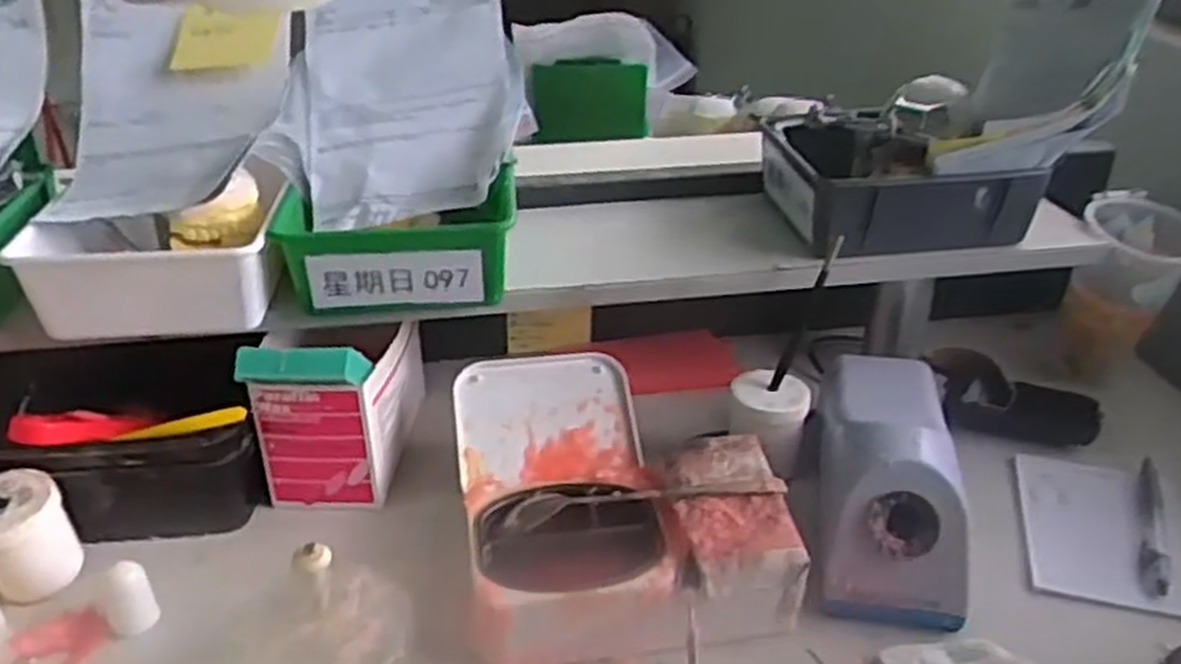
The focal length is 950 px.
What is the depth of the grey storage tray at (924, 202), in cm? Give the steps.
Endpoints: (762, 178), (1032, 218)
True size ≈ 21.3 cm
Size in the image = √((1032 − 762)² + (218 − 178)²) = 273 px
Depth = focal length × true size ÷ size in the image = 950 × 21.3 ÷ 273 = 74.1 cm
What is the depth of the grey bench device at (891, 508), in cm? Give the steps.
Endpoints: (895, 357), (890, 621)
True size ≈ 17.8 cm
Size in the image = √((895 − 890)² + (621 − 357)²) = 264 px
Depth = focal length × true size ÷ size in the image = 950 × 17.8 ÷ 264 = 64.1 cm
